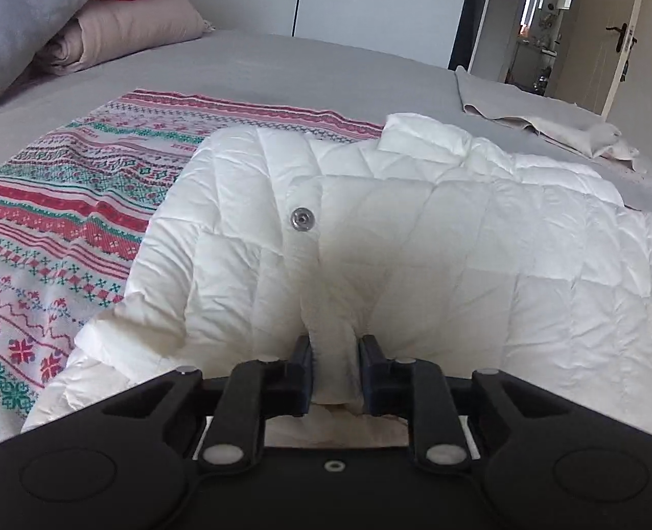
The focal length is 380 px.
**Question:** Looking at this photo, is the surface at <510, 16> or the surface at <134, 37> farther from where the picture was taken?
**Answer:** The surface at <510, 16>.

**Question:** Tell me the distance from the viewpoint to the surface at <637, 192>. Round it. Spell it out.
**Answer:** Fifty-five centimetres.

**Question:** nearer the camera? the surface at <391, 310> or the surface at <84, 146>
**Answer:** The surface at <391, 310>.

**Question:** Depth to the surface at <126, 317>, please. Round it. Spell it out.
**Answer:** Fourteen centimetres.

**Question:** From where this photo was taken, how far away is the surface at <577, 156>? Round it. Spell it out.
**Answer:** Sixty centimetres.

